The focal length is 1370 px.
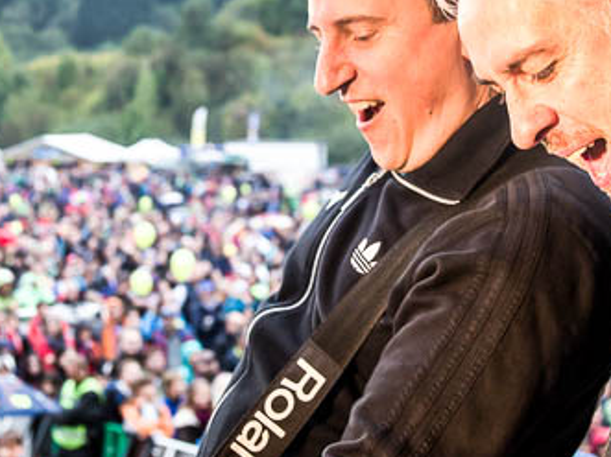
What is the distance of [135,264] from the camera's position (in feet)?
58.2

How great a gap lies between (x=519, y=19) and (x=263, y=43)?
45.2m

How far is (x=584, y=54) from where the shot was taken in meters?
1.28

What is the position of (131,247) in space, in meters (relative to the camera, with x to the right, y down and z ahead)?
(-2.55, 0.28, 20.11)

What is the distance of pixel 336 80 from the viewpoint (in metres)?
1.70

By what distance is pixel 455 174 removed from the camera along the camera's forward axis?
5.34 feet

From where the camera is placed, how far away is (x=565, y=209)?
5.09 ft

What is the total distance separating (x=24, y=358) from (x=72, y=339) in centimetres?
83

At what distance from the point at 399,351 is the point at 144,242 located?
1739 centimetres

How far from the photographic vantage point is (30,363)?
10.8 meters

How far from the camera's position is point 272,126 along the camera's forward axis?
41472 mm

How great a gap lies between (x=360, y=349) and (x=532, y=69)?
0.42 metres

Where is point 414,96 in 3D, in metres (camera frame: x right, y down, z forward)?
(0.13, -0.15, 1.68)

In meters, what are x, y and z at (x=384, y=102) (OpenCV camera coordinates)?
(0.09, -0.15, 1.69)

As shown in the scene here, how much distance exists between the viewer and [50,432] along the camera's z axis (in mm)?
8517

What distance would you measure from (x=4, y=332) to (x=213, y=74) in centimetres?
3467

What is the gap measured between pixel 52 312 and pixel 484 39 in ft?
37.8

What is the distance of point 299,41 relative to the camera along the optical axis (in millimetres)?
45484
